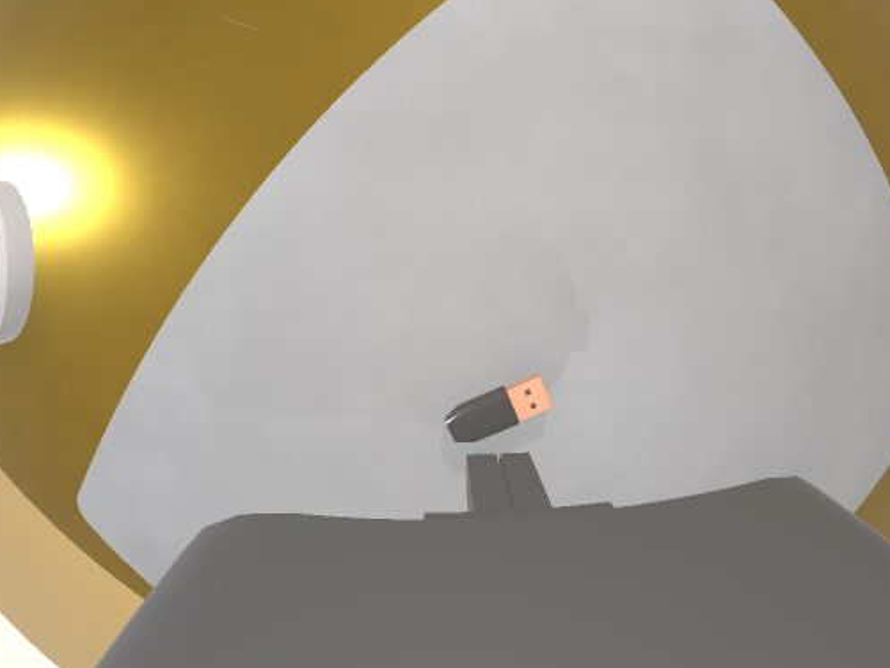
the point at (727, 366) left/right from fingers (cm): right 9
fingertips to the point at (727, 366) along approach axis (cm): 2
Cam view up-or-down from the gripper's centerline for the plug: up
